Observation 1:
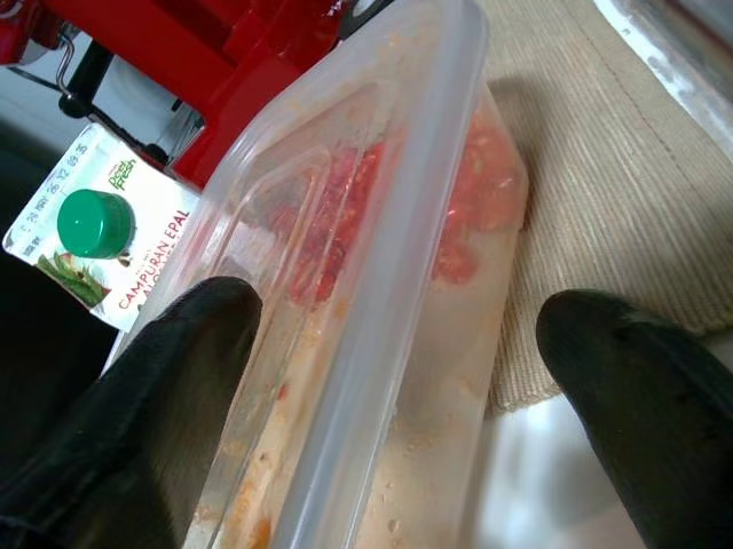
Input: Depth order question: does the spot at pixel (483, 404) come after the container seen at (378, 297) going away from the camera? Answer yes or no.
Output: yes
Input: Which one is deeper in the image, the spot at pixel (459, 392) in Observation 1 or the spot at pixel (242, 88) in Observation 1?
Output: Looks like the spot at pixel (242, 88) in Observation 1.
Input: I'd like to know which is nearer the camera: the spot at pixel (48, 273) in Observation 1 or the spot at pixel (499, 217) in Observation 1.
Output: The spot at pixel (499, 217) in Observation 1 is the nearer one.
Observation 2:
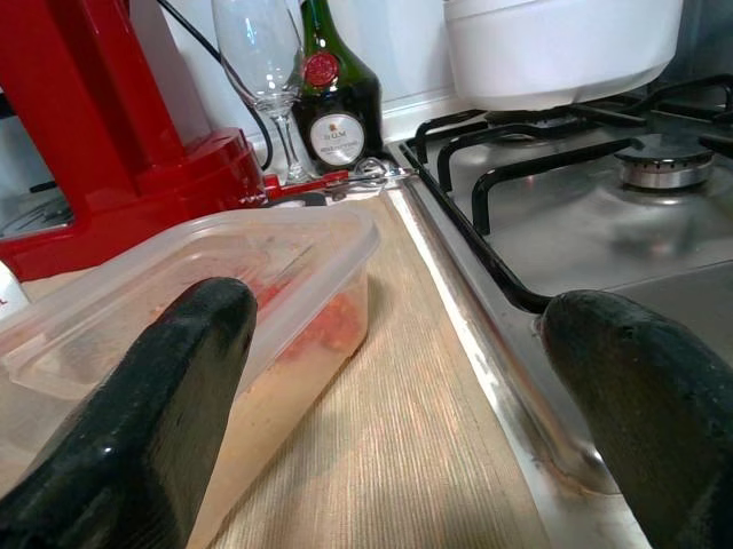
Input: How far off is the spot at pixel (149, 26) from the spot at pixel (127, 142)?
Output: They're about 11.5 centimeters apart.
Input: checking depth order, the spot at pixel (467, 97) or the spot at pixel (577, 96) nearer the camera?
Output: The spot at pixel (577, 96).
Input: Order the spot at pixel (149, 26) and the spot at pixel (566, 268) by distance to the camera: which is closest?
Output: The spot at pixel (566, 268) is the nearer one.
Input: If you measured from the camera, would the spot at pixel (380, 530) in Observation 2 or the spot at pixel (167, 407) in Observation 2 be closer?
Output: That would be the spot at pixel (167, 407) in Observation 2.
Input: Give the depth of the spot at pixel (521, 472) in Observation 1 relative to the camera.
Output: Estimated at 11.0 centimeters.
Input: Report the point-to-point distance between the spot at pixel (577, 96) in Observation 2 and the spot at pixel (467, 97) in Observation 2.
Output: Somewhere around 10.0 centimeters.
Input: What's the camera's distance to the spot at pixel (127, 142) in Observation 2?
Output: Its depth is about 39.3 centimeters.
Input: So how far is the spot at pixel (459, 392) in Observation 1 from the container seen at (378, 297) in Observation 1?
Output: I get 5.8 centimeters.
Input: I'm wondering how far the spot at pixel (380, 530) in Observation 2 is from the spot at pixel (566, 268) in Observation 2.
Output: About 15.6 centimeters apart.
